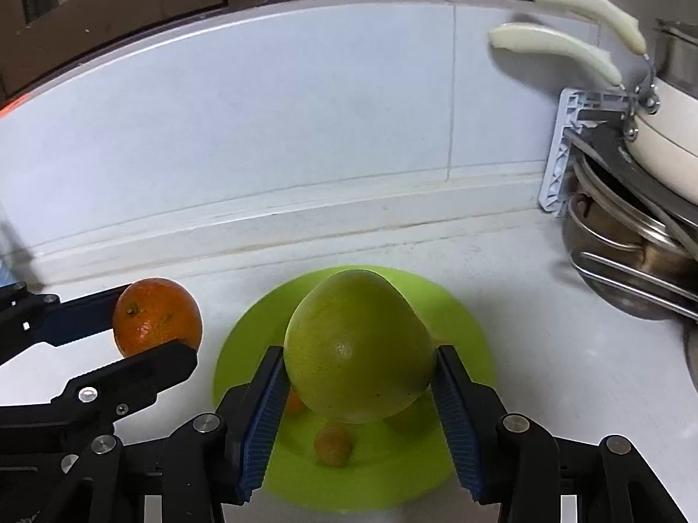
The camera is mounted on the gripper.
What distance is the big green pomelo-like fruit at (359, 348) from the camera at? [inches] 3.7 inches
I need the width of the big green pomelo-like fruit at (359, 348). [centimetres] 4.3 centimetres
